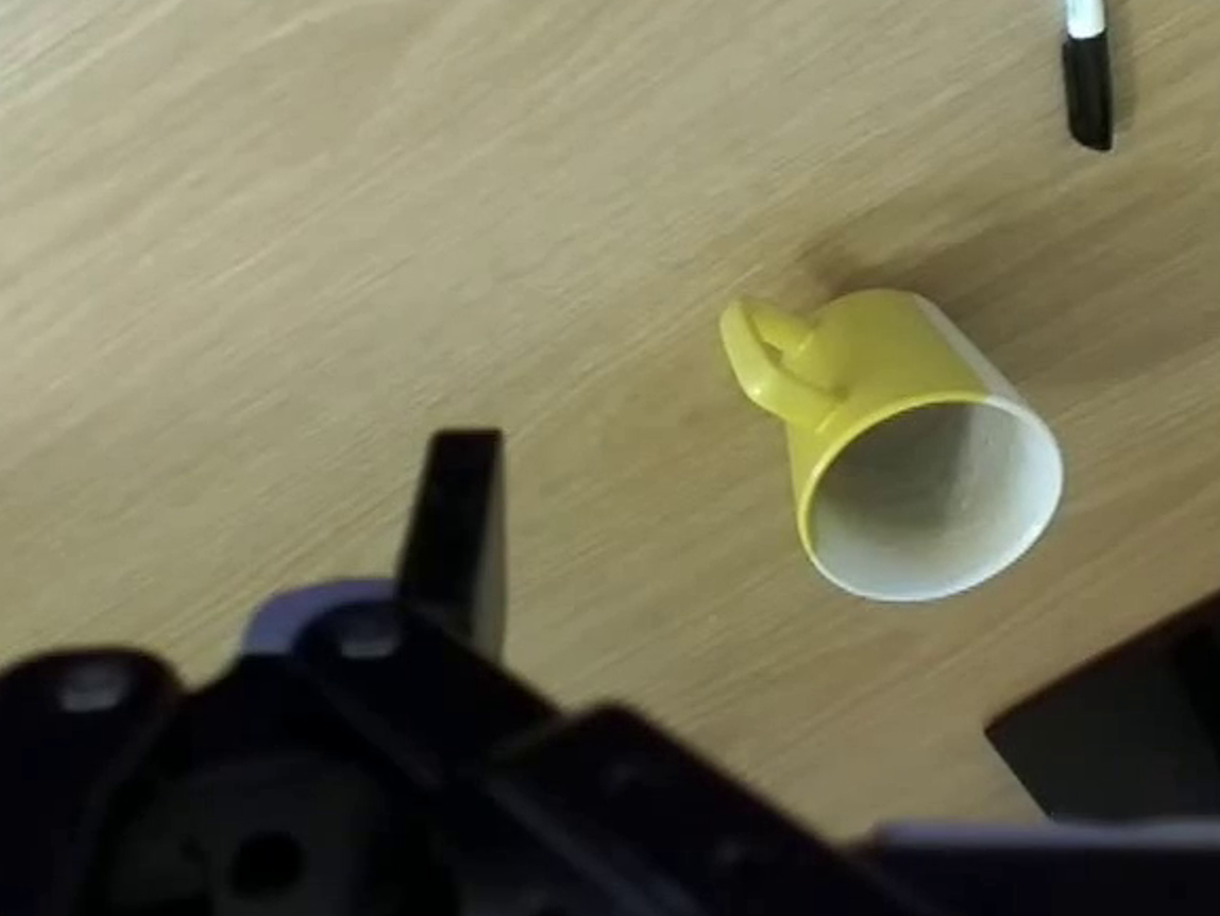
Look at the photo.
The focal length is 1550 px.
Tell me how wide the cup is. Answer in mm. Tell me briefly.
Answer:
roughly 85 mm
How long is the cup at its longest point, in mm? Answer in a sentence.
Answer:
It's about 122 mm long.
